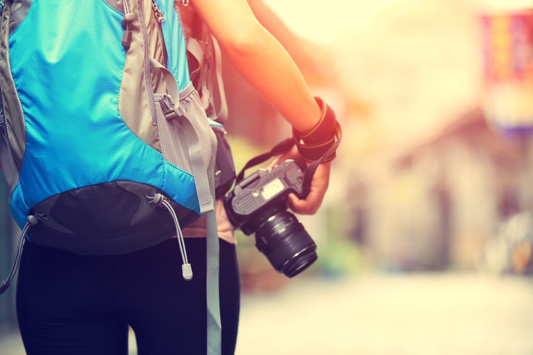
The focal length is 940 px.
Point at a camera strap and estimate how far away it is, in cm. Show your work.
Location: (285, 148)
Edges: (239, 173), (333, 153)
Size in the image = sqrt((333 - 239)^2 + (173 - 153)^2) = 96 px
Actual size: about 15.3 cm
Depth = focal length * actual size / size in the image = 940 * 15.3 / 96 = 149.8 cm
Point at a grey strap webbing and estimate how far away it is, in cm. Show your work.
Location: (190, 140)
Edges: (157, 60), (211, 209)
Size in the image = sqrt((211 - 157)^2 + (209 - 60)^2) = 158 px
Actual size: about 20.6 cm
Depth = focal length * actual size / size in the image = 940 * 20.6 / 158 = 122.6 cm
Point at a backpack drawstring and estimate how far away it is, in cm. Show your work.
Location: (180, 235)
Edges: (159, 194), (192, 278)
Size in the image = sqrt((192 - 159)^2 + (278 - 194)^2) = 90 px
Actual size: about 11.5 cm
Depth = focal length * actual size / size in the image = 940 * 11.5 / 90 = 120.1 cm
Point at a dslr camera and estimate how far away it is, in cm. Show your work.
Location: (273, 217)
Edges: (255, 172), (295, 274)
Size in the image = sqrt((295 - 255)^2 + (274 - 172)^2) = 110 px
Actual size: about 16.7 cm
Depth = focal length * actual size / size in the image = 940 * 16.7 / 110 = 142.7 cm
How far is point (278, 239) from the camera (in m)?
1.407
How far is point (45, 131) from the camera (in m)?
1.171
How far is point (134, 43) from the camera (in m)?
1.192
